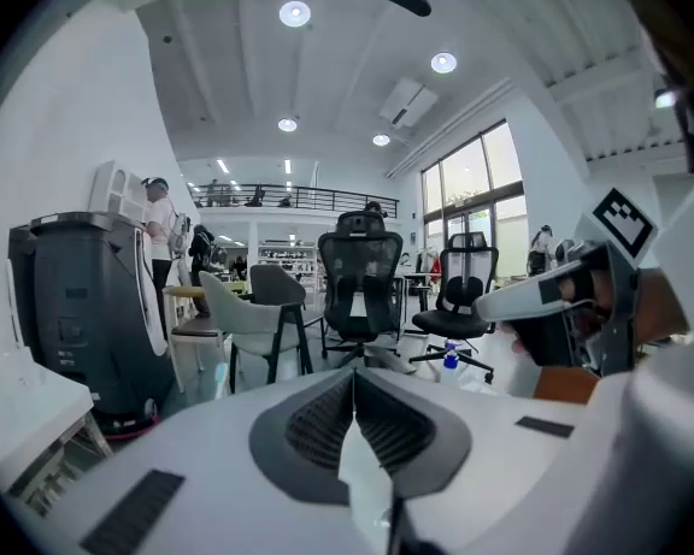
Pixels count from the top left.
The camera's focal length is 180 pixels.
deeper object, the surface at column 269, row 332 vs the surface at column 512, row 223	The surface at column 512, row 223.
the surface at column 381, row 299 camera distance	1.18 m.
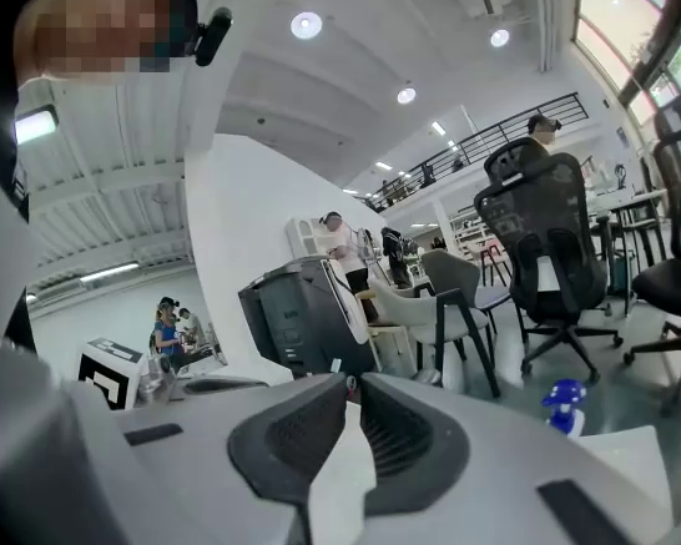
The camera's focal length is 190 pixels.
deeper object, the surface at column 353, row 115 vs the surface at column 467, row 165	The surface at column 353, row 115.
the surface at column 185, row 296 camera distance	3.55 m.
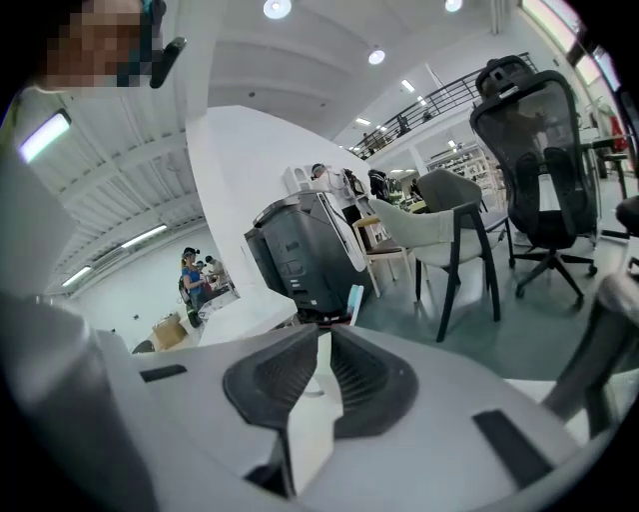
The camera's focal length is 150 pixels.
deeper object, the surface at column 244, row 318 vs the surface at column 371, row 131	The surface at column 371, row 131.
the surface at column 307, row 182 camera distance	2.41 m.
